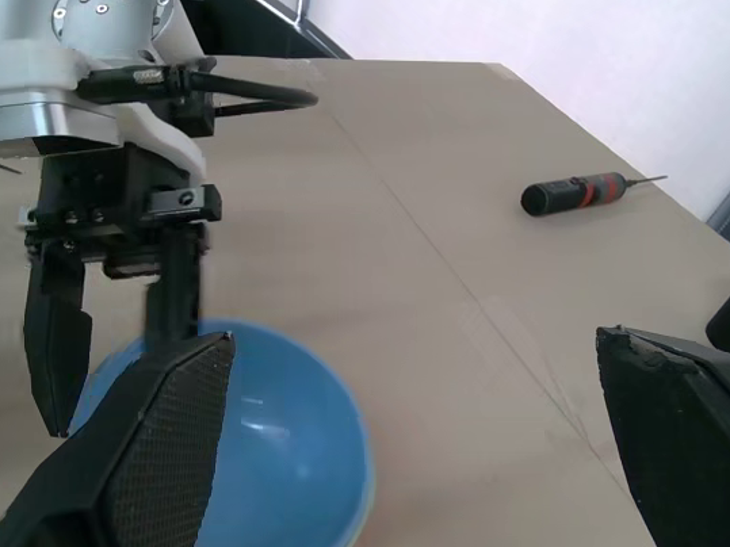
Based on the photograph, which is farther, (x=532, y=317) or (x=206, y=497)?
(x=532, y=317)

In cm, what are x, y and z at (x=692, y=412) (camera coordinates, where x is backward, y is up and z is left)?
(-7.0, -1.9, -4.4)

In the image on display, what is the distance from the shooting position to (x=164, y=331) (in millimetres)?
205

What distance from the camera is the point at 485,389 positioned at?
1.297 ft

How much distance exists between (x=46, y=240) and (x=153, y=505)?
18.9 centimetres

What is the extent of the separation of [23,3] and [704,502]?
27.1 cm

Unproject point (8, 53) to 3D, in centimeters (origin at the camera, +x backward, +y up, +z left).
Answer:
(-14.0, 5.9, 9.5)

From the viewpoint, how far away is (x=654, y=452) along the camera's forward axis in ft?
0.260

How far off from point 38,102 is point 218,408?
0.347ft

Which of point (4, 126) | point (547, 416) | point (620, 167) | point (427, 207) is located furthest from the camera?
point (620, 167)

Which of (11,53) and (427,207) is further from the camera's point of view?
(427,207)

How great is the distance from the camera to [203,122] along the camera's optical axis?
0.255 metres

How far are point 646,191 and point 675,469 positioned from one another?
28.41 inches

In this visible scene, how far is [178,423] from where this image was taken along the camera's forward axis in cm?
7.4

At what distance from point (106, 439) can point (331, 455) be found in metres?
0.229

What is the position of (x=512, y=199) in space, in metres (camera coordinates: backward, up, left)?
(-0.597, 0.083, -0.165)

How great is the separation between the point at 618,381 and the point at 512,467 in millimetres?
286

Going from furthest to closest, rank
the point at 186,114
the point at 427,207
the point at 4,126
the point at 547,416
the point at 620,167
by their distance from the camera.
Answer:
the point at 620,167 > the point at 427,207 > the point at 547,416 > the point at 186,114 > the point at 4,126

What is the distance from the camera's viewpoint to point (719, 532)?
2.57 inches

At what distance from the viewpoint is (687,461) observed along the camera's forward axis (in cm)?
7.1

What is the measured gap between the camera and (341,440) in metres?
0.274

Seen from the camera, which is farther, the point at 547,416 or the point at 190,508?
the point at 547,416

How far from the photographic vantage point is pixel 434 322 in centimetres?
43.3
